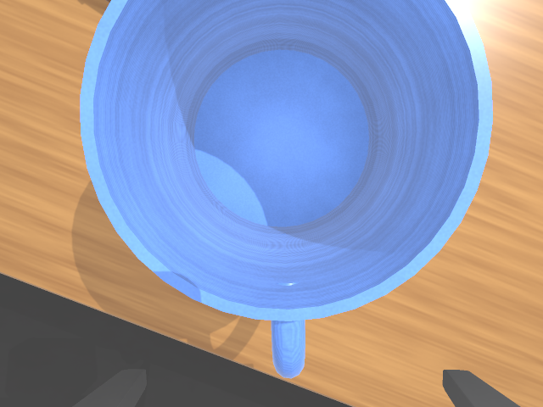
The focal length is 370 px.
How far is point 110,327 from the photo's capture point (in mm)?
759

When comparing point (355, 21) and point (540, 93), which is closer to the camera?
point (355, 21)

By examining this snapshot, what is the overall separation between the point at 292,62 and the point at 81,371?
0.65 meters

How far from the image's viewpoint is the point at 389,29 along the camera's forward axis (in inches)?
4.19

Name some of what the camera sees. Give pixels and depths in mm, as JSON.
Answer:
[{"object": "mug", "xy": [286, 147], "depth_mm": 180}]

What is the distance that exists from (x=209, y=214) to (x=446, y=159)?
9.2 centimetres

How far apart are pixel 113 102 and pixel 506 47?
18.0cm

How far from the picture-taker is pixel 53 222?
7.55 inches

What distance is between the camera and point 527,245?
189 mm

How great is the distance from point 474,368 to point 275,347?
15.1 cm

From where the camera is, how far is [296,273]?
11.2 cm

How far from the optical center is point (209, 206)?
6.31 inches

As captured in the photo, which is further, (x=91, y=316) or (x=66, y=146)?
(x=91, y=316)

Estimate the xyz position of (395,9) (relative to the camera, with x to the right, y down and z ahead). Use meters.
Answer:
(0.032, -0.050, 0.096)

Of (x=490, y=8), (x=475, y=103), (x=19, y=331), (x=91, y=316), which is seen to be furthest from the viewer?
(x=91, y=316)

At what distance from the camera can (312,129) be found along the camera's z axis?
179mm

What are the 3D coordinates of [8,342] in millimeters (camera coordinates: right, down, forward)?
(-442, 233, 617)

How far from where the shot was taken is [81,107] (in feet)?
0.27
